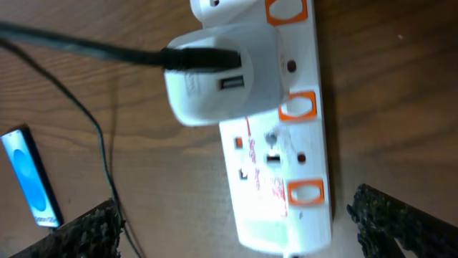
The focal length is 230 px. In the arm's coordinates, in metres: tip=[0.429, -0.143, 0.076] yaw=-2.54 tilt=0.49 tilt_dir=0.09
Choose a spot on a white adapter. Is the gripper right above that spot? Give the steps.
White adapter: pixel (215, 97)
Where the gripper would land: (267, 166)
Gap right in the image ≈ -0.018 m
Gap up in the image ≈ 0.045 m
Image right, in the arm's axes = (cos(yaw), sin(yaw)) = (cos(-2.54), sin(-2.54)) = (-0.824, -0.566)
Image up, in the arm's axes = (-sin(yaw), cos(yaw)) = (0.566, -0.824)
Move = gap right × image right + gap up × image up = -0.018 × (-0.824, -0.566) + 0.045 × (0.566, -0.824) = (0.040, -0.027) m
Goal = tip + move = (0.429, -0.143) + (0.040, -0.027) = (0.469, -0.170) m
Distance to move = √(0.040² + (-0.027)²) = 0.048 m
Lined up (within 0.02 m)? 0.048 ≥ 0.02, so no
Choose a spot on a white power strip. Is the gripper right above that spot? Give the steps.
White power strip: pixel (274, 146)
Where the gripper would land: (267, 166)
Gap right in the image ≈ 0.004 m
Gap up in the image ≈ 0.013 m
Image right, in the arm's axes = (cos(yaw), sin(yaw)) = (cos(-2.54), sin(-2.54)) = (-0.824, -0.566)
Image up, in the arm's axes = (-sin(yaw), cos(yaw)) = (0.566, -0.824)
Move = gap right × image right + gap up × image up = 0.004 × (-0.824, -0.566) + 0.013 × (0.566, -0.824) = (0.004, -0.013) m
Goal = tip + move = (0.429, -0.143) + (0.004, -0.013) = (0.433, -0.156) m
Distance to move = √(0.004² + (-0.013)²) = 0.014 m
Lined up (within 0.02 m)? 0.014 < 0.02, so yes
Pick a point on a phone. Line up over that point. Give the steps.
Phone: pixel (16, 140)
Where the gripper would land: (267, 166)
Gap right in the image ≈ -0.381 m
Gap up in the image ≈ -0.031 m, ignoring height (the point only appears above the landing spot because of the viewpoint)
Image right, in the arm's axes = (cos(yaw), sin(yaw)) = (cos(-2.54), sin(-2.54)) = (-0.824, -0.566)
Image up, in the arm's axes = (-sin(yaw), cos(yaw)) = (0.566, -0.824)
Move = gap right × image right + gap up × image up = -0.381 × (-0.824, -0.566) + (-0.031) × (0.566, -0.824) = (0.296, 0.241) m
Goal = tip + move = (0.429, -0.143) + (0.296, 0.241) = (0.725, 0.098) m
Distance to move = √(0.296² + 0.241²) = 0.382 m
Lined up already (within 0.02 m)? 0.382 ≥ 0.02, so no
